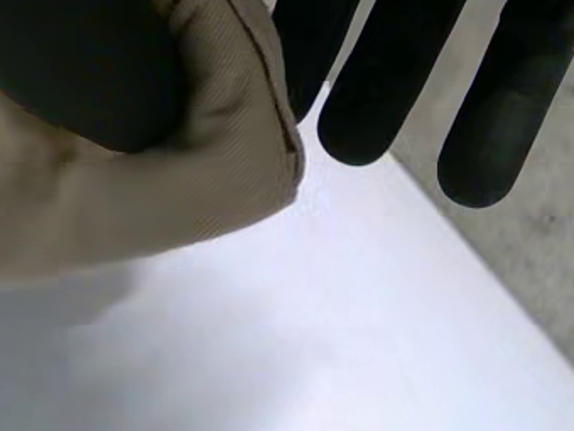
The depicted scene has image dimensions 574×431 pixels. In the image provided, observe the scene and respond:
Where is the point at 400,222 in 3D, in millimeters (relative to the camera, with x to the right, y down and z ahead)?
(95, 5, 563)

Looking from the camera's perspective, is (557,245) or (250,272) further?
(557,245)

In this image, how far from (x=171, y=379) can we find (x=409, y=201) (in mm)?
396

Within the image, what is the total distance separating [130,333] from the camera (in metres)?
0.27

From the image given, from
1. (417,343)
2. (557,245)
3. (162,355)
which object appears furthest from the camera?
(557,245)

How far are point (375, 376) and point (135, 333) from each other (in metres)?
0.15

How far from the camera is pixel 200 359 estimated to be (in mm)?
286

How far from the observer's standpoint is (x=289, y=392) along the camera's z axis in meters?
0.31

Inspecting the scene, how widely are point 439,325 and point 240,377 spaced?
217mm

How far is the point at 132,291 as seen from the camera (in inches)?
11.30

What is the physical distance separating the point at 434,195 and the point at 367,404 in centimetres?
36.5

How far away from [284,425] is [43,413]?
0.11 meters

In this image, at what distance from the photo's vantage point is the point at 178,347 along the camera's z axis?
28.2cm

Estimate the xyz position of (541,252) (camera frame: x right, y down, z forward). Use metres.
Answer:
(0.237, 0.034, 0.629)

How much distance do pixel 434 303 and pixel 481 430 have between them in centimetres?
10.9

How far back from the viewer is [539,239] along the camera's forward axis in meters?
0.63

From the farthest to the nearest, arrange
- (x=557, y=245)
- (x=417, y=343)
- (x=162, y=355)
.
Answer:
(x=557, y=245), (x=417, y=343), (x=162, y=355)

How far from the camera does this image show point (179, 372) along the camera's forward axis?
0.27 m

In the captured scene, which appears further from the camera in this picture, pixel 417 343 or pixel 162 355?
pixel 417 343

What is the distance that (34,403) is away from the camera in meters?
0.22

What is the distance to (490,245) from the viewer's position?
2.135 ft

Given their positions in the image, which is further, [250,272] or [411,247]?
[411,247]

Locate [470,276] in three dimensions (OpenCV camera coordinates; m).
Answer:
(0.161, 0.053, 0.595)
